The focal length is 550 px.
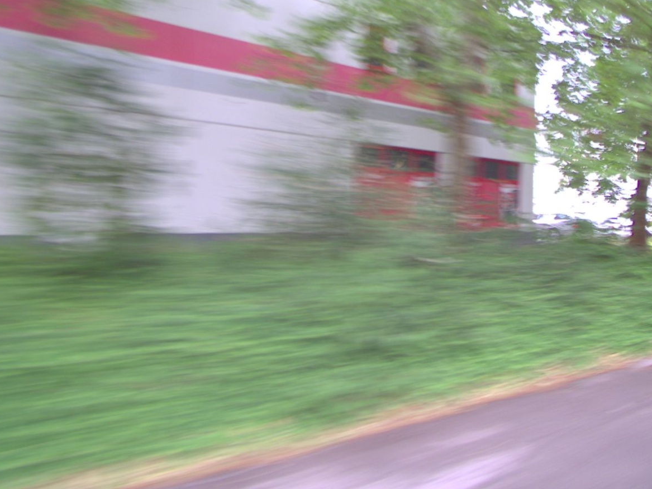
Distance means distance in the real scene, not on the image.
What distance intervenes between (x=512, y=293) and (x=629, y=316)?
2.54m

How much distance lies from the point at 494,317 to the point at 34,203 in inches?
184

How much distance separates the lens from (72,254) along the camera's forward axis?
600cm

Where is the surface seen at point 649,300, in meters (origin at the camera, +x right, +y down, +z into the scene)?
(4.81, 0.81, 7.82)

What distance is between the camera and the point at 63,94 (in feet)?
19.2

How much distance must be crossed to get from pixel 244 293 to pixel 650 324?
600cm

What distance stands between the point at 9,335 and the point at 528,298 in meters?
4.96

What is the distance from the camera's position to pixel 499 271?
6.52m

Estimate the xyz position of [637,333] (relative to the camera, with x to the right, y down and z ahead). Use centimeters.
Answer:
(403, 111, 682)

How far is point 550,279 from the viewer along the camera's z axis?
7.22 m

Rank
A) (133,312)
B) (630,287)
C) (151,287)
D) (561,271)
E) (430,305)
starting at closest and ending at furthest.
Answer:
(133,312) < (430,305) < (151,287) < (561,271) < (630,287)

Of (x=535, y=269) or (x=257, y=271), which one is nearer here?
(x=257, y=271)

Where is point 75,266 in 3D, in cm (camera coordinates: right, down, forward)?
(-235, 20, 551)

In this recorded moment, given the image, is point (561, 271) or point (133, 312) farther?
point (561, 271)

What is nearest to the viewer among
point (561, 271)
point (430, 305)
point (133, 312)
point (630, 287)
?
point (133, 312)

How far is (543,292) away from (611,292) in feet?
4.54

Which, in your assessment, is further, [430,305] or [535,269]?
[535,269]

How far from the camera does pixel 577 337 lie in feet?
20.5

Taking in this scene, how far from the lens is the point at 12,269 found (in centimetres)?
534

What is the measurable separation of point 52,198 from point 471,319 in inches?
165

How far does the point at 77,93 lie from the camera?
5840mm

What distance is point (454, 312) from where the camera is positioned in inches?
212

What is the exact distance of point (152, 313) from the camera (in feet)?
14.4
